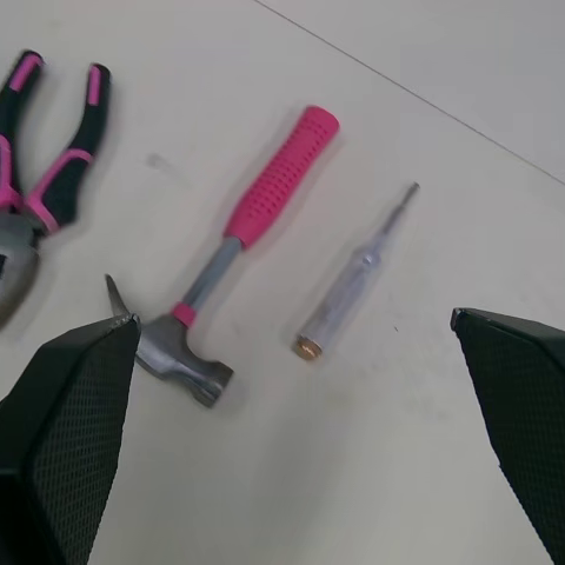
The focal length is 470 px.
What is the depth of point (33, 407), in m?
0.063
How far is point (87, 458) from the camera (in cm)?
7.1
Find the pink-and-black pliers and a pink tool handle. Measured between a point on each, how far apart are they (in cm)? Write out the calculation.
Pink-and-black pliers: pixel (5, 256), depth ≈ 20.6 cm
Pink tool handle: pixel (264, 200), depth ≈ 24.0 cm
Gap in the image plane ≈ 12.1 cm
Depth gap = 24.0 − 20.6 = 3.4 cm
Total distance = √(gap in the image plane² + depth gap²) = √(12.1² + 3.4²) = 12.6 cm
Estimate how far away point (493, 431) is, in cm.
8.7
